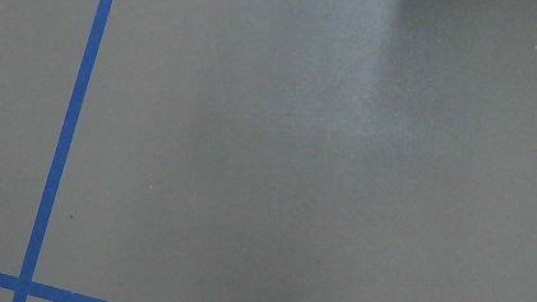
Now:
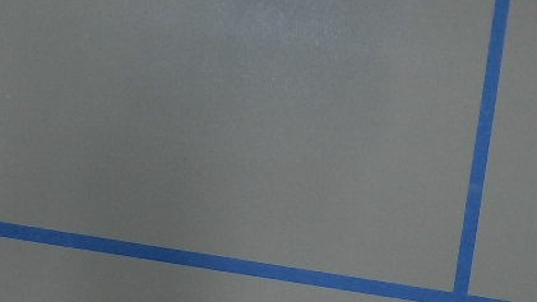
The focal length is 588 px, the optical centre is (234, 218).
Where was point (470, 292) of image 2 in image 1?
out of view
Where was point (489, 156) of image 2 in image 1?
out of view
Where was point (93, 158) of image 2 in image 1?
[224, 253]
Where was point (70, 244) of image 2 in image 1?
out of view
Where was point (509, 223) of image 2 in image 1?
out of view
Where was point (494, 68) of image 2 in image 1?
out of view
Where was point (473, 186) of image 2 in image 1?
out of view
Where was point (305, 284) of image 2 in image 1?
out of view
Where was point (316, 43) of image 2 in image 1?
[458, 154]
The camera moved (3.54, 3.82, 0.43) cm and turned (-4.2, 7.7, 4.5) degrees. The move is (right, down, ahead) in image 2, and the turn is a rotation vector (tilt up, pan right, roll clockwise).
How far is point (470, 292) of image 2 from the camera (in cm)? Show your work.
Same point in image 1: out of view, so can't triangulate
Depth ≈ 40.5 cm
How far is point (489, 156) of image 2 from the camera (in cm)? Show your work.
Same point in image 1: out of view, so can't triangulate
Depth ≈ 40.8 cm
